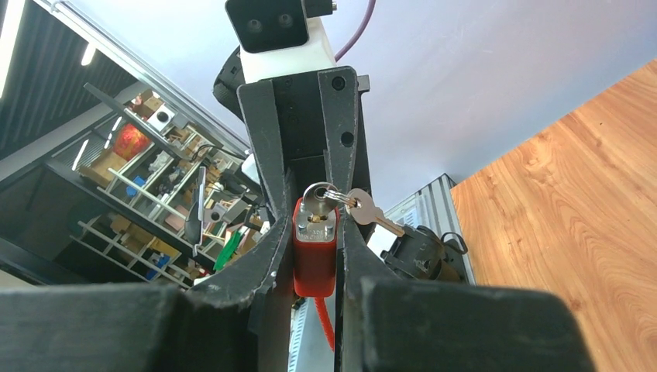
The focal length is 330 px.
From the viewpoint of this photo, point (567, 39) is 588 mm away.
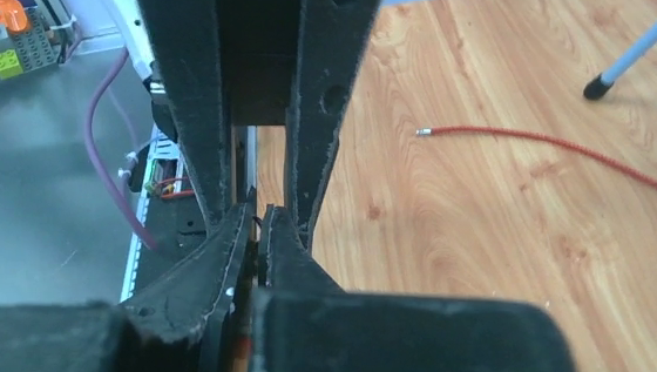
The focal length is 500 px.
From the viewpoint of this photo, point (161, 141) is 582 mm away.
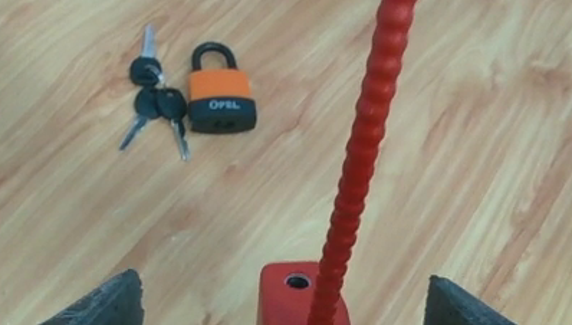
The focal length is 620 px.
From the viewpoint of this photo, point (2, 171) is 400 mm away.
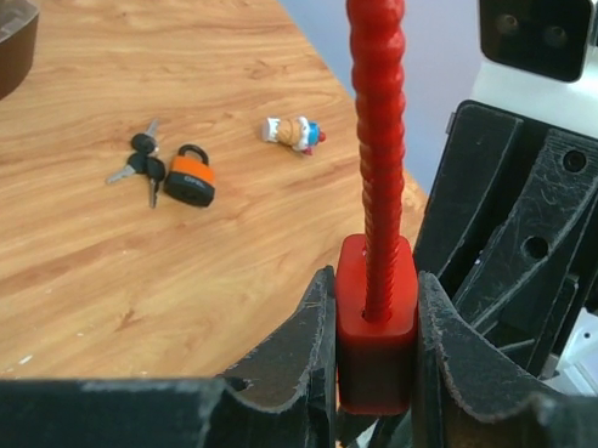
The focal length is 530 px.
From the viewpoint of this photo, point (539, 328) is 181 mm away.
